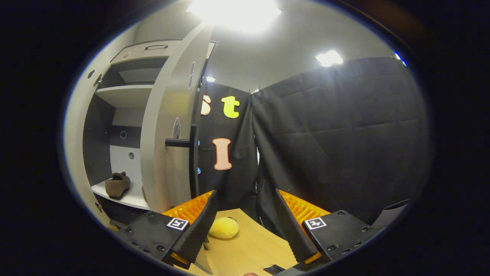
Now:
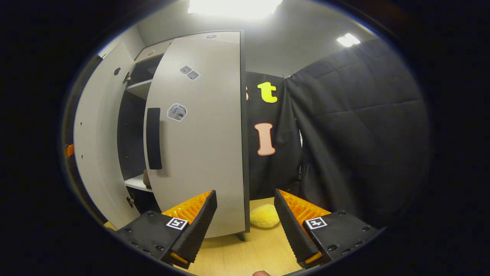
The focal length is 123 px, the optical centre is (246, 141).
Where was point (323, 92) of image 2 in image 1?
[285, 113]
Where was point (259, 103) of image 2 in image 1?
[220, 117]
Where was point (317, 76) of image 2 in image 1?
[283, 95]
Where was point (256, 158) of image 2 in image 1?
[212, 172]
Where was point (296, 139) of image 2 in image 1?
[253, 156]
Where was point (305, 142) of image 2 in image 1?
[262, 159]
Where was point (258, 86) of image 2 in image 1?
[222, 99]
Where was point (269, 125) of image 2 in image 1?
[227, 141]
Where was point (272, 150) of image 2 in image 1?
[229, 165]
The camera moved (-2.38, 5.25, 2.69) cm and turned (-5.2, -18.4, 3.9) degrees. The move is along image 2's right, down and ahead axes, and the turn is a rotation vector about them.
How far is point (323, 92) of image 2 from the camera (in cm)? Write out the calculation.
Same point in image 1: (285, 113)
Lens distortion: too large to triangulate
Depth by eye ≈ 72.1 cm
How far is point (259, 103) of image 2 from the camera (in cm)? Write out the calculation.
Same point in image 1: (220, 117)
Lens distortion: too large to triangulate
Depth by eye ≈ 109.6 cm
